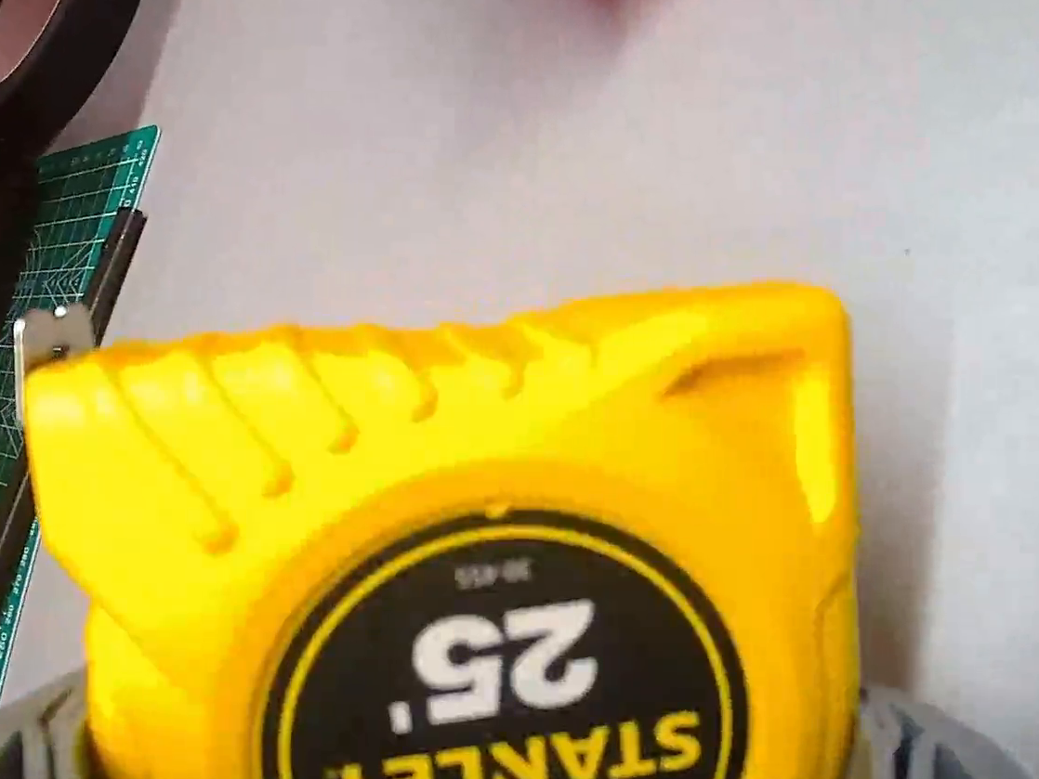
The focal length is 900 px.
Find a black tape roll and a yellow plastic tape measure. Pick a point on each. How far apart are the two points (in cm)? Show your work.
Black tape roll: at (59, 0), depth: about 33.6 cm
Yellow plastic tape measure: at (471, 627), depth: about 7.9 cm
Gap in the image plane: about 24.8 cm
Depth gap = 33.6 - 7.9 = 25.7 cm
Straight-line distance = sqrt(gap in the image plane^2 + depth gap^2) = sqrt(24.8^2 + 25.7^2) = 35.7 cm
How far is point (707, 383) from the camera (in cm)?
8.4
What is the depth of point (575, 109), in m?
0.19
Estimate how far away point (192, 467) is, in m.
0.08
